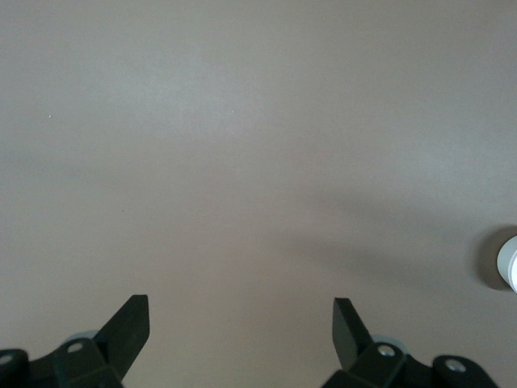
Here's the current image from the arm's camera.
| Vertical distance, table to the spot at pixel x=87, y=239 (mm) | 0 |
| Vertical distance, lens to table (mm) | 543 |
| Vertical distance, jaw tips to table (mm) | 390 |
